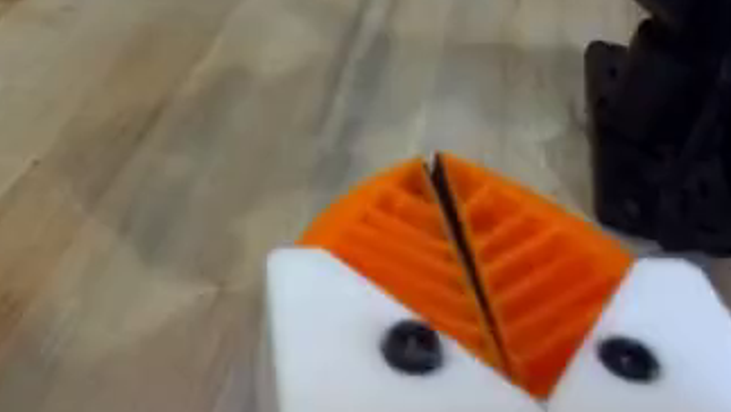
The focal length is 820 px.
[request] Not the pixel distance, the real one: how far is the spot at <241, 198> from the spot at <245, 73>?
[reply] approx. 11.9 centimeters
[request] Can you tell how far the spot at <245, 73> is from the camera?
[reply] approx. 50.9 centimeters
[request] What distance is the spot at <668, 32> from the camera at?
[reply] approx. 48.2 centimeters
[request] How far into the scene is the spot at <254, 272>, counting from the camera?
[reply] approx. 38.2 centimeters
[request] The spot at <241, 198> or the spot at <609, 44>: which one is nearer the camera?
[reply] the spot at <241, 198>
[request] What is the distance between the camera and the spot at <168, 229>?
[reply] approx. 39.1 centimeters
